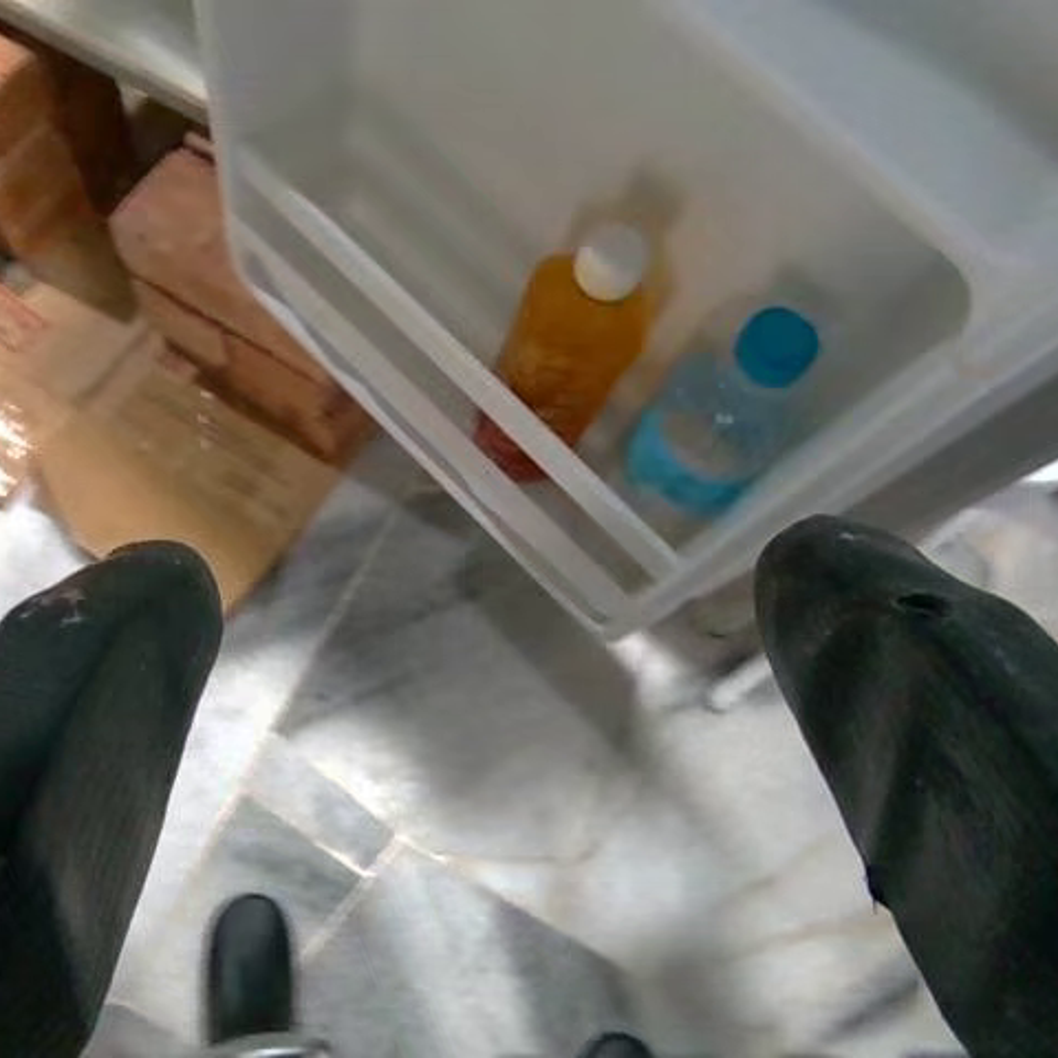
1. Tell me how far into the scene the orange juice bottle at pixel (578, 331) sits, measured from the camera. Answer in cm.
Around 43.0 cm.
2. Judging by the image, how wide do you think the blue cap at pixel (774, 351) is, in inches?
Around 1.2 in.
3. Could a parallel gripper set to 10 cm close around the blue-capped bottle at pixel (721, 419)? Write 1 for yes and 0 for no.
1
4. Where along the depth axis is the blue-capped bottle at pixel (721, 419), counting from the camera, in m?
Around 0.416 m.
